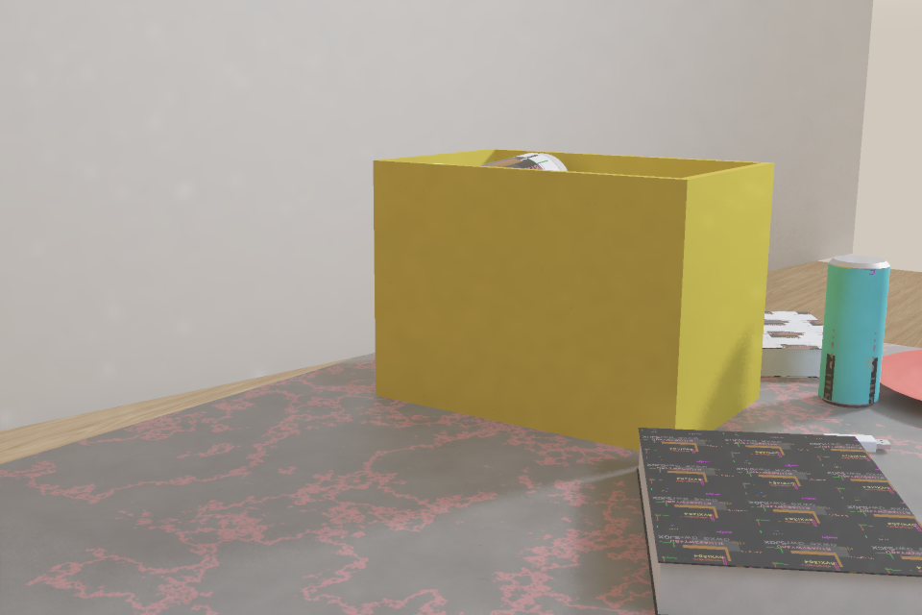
Q: What depth would a depth sensor at the camera report for point (598,215) (centimetres)?
A: 86.4
Q: Estimate the camera's range to the can seen at (854,331). I need it in centimetres.
A: 97.9
Q: camera to point (153,602) distance pls
I need it in centimetres.
A: 62.4
Q: Can you tell how far point (383,362) is from the camera (centimetres)?
A: 101.4
Q: depth from camera for point (742,333)
I need it in centimetres.
A: 96.5
Q: Can you tell if point (473,156) is closer to the camera than point (716,305)? (Y/N)
A: N
